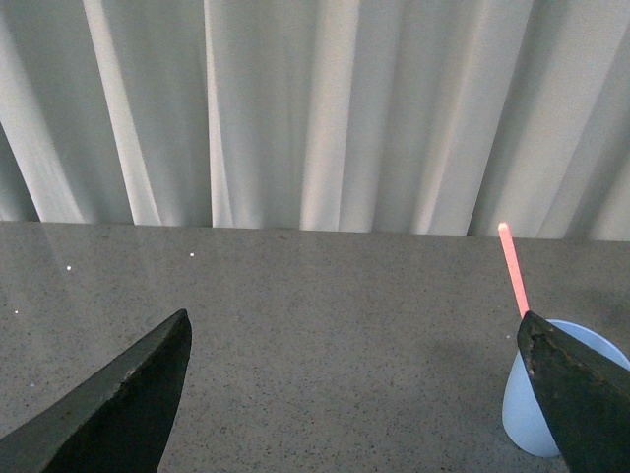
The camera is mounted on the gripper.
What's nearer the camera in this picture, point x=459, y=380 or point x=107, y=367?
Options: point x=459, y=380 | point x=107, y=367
point x=107, y=367
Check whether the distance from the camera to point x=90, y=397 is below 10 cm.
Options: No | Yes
Yes
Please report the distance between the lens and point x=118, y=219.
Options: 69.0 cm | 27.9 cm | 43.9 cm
69.0 cm
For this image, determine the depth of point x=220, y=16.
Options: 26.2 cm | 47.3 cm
47.3 cm
